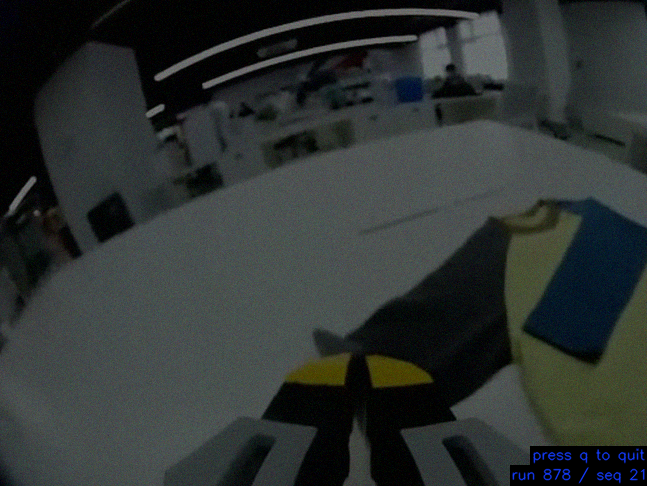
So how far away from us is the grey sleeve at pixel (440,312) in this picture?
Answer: It's about 23.5 centimeters away.
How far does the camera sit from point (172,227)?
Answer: It's about 74.7 centimeters away.
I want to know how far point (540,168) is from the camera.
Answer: Somewhere near 43.9 centimeters.
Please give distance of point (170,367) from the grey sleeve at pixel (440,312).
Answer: Straight line: 31.4 centimeters.
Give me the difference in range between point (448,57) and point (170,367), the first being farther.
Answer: I'd say 403.8 centimeters.
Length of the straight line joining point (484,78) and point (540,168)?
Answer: My estimate is 411.0 centimeters.
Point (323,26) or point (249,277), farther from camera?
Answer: Probably point (323,26).
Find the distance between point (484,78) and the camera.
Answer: I'd say 309.2 centimeters.
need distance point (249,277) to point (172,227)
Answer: Best guess: 52.0 centimeters.
